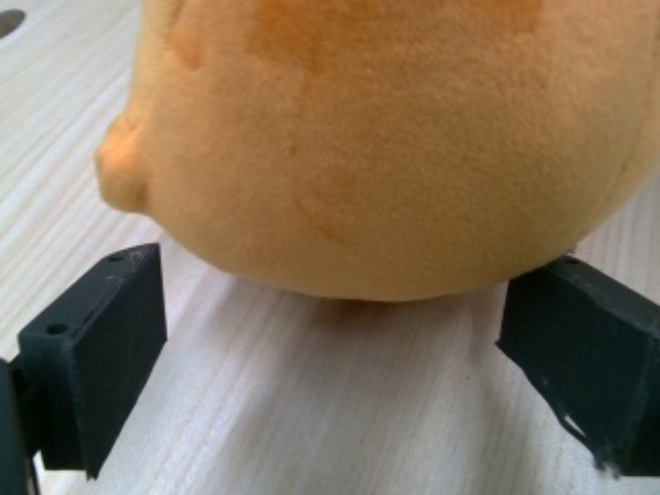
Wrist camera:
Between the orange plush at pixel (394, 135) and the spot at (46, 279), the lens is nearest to the orange plush at pixel (394, 135).
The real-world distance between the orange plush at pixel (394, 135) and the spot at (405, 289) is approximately 2.9 cm.
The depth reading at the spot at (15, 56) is 25.7 cm.
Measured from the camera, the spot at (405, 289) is 8.1 cm away.
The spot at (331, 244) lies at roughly 7.6 cm from the camera.
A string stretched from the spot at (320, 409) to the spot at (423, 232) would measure 6.5 cm.
